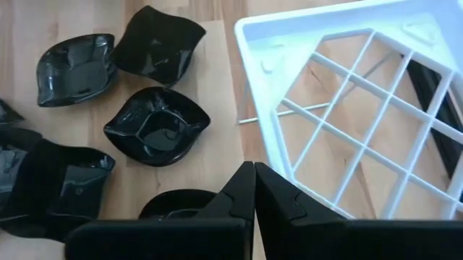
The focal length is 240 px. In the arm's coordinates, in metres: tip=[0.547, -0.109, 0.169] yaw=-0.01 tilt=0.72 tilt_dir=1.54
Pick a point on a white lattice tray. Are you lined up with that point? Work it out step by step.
White lattice tray: pixel (362, 108)
Where the gripper would land, going straight down: (239, 199)
Error right in the picture ≈ 0.151 m
Error up in the picture ≈ 0.106 m
Picture right, in the arm's axes = (cos(yaw), sin(yaw)) = (cos(-0.01), sin(-0.01)) = (1.000, -0.010)
Picture up, in the arm's axes = (-sin(yaw), cos(yaw)) = (0.010, 1.000)
Move = error right · picture right + error up · picture up = 0.151 · (1.000, -0.010) + 0.106 · (0.010, 1.000) = (0.152, 0.104) m
Goal = tip + move = (0.547, -0.109) + (0.152, 0.104) = (0.699, -0.005) m
Distance to move = √(0.152² + 0.104²) = 0.184 m
Lined up (within 0.02 m)? 0.184 ≥ 0.02, so no
